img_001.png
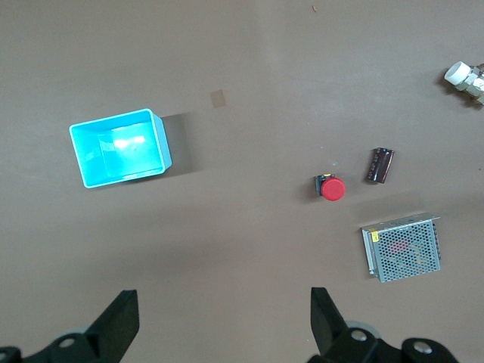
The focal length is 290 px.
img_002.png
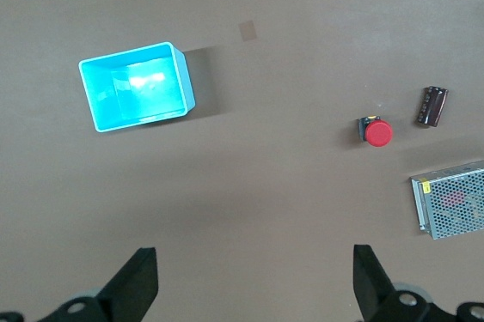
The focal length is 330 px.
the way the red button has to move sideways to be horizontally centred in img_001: left.
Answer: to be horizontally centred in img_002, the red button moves left.
